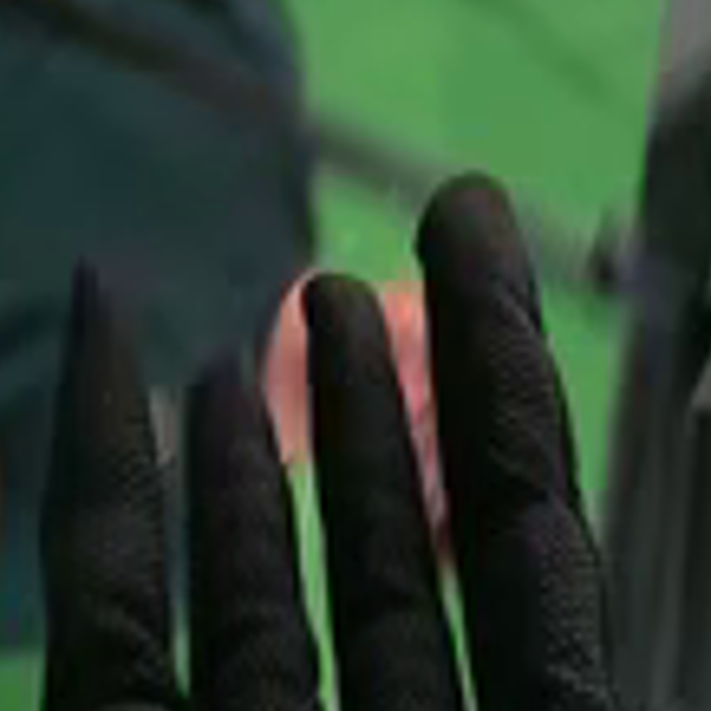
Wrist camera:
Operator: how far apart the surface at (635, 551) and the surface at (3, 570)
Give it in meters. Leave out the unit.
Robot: 2.62
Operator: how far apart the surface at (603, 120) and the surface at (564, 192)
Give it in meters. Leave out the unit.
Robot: 0.15
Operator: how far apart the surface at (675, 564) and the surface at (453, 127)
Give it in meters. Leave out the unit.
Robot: 1.74
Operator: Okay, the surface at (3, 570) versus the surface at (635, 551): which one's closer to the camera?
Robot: surface at (3, 570)
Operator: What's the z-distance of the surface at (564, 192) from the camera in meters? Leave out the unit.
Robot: 1.60
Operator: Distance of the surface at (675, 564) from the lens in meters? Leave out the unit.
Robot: 2.75
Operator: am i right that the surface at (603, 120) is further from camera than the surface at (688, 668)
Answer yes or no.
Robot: no
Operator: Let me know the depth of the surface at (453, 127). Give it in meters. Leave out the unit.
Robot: 1.50
